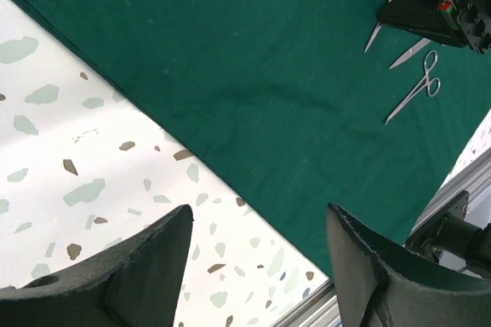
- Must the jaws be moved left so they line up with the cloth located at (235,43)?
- yes
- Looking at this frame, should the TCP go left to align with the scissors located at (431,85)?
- no
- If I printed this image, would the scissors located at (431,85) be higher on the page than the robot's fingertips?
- yes
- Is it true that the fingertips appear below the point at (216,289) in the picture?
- no
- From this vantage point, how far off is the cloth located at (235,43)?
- 247 mm
